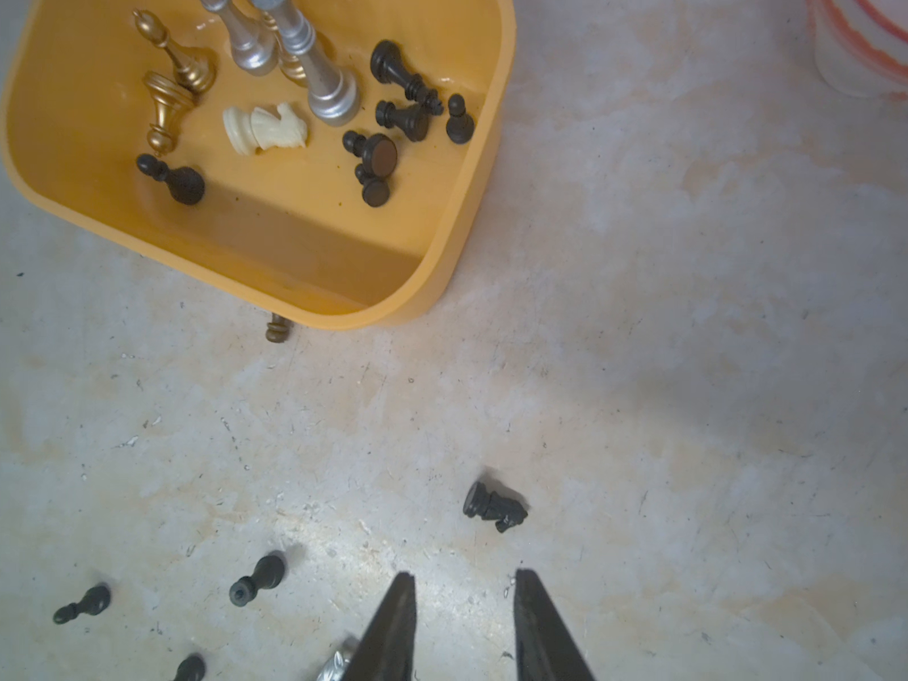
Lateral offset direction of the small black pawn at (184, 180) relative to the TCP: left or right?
left

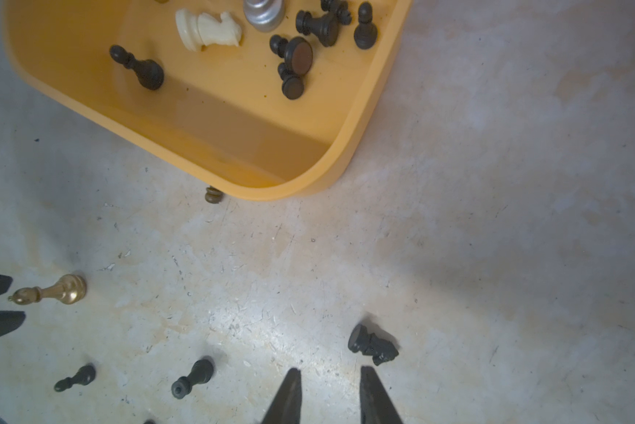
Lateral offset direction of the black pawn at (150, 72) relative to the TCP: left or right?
left

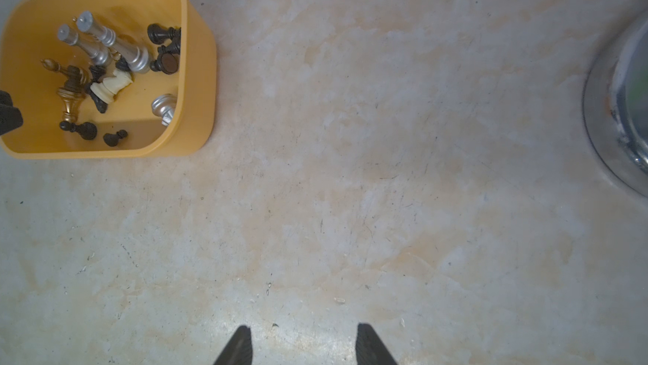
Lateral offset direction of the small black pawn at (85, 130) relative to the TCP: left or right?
left

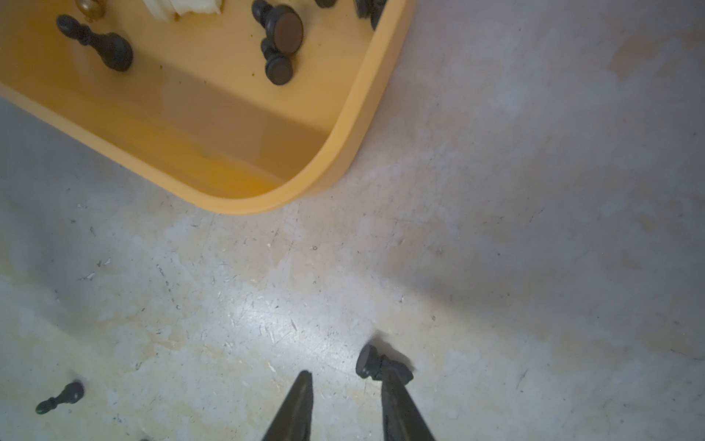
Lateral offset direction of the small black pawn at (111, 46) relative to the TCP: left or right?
left

